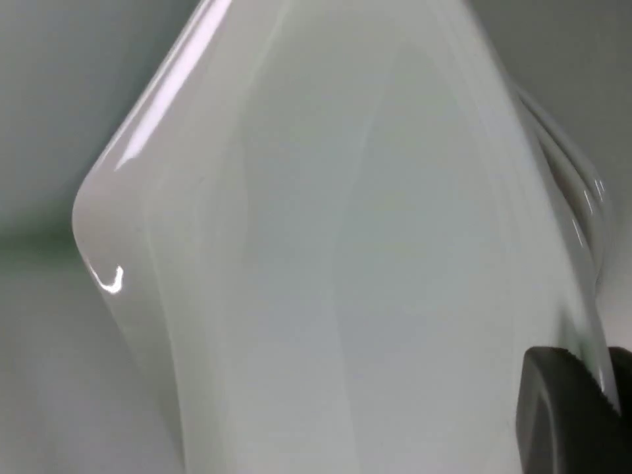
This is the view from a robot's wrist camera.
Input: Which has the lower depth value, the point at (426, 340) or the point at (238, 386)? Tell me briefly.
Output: The point at (426, 340), by the look of it.
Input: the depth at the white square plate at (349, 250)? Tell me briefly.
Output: Close to 25.3 cm.
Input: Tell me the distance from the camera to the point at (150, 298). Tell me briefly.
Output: The point at (150, 298) sits about 34.4 cm away.
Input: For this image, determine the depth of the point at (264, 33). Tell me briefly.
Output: Maybe 26.6 cm.
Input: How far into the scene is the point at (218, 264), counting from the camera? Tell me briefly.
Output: The camera is 30.2 cm from the point at (218, 264).
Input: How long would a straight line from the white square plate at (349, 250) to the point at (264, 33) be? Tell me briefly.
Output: About 10.3 cm apart.
